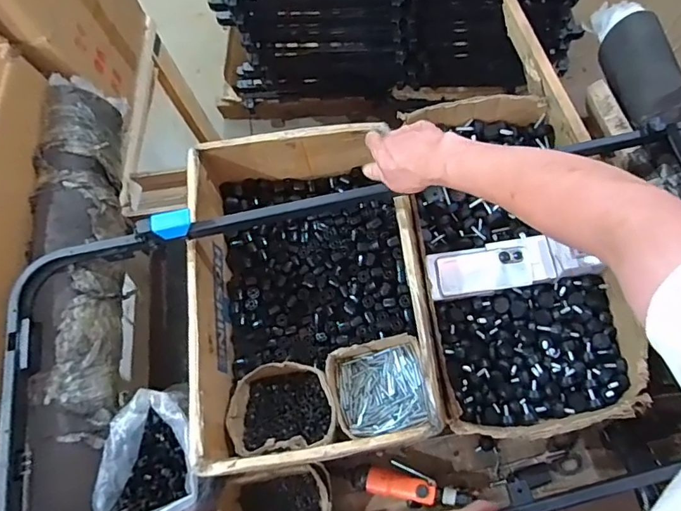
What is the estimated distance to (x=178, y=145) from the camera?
1.422m

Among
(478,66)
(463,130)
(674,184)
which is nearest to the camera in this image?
(674,184)

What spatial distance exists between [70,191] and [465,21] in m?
1.529

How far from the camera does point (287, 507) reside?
840mm

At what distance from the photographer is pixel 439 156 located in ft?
1.853

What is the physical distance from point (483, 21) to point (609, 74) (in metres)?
0.949

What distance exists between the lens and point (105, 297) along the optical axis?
818mm

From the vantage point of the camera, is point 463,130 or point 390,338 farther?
point 463,130

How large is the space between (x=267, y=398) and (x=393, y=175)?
1.478 ft

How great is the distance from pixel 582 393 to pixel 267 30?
151.4cm

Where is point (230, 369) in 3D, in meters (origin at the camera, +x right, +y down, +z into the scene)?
(-0.178, 0.193, 0.864)

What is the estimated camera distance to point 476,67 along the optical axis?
6.158ft

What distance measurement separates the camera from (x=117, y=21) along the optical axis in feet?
3.681

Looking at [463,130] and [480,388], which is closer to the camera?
[480,388]

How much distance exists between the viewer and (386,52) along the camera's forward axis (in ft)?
5.722

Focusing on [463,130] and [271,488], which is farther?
[463,130]

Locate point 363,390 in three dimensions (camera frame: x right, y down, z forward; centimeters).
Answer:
(4.4, 22.9, 83.4)

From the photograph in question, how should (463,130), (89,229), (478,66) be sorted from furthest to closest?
(478,66), (463,130), (89,229)

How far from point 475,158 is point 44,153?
2.402 ft

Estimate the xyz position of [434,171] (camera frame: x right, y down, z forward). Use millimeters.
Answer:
(114, -100, 571)

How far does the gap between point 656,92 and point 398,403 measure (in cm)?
72.7

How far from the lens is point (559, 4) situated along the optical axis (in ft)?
4.622

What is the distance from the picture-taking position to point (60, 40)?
0.936 m
